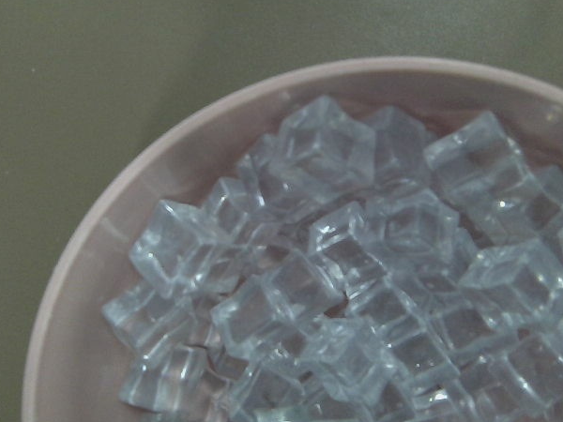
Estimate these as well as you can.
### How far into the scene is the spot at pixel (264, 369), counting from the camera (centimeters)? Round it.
17

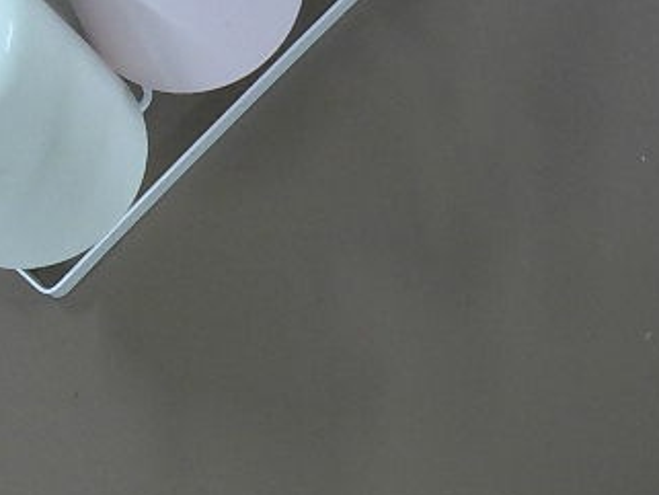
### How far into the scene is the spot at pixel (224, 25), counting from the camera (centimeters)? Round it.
29

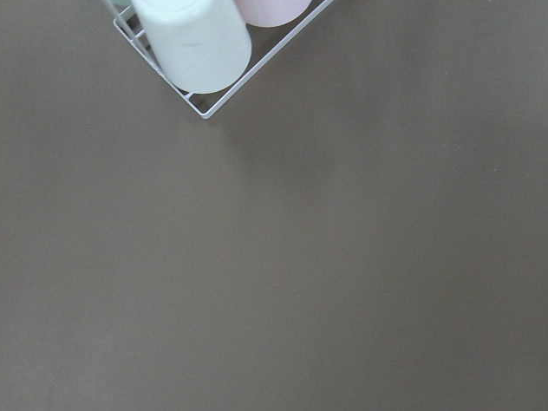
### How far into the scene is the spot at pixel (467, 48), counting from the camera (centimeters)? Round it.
38

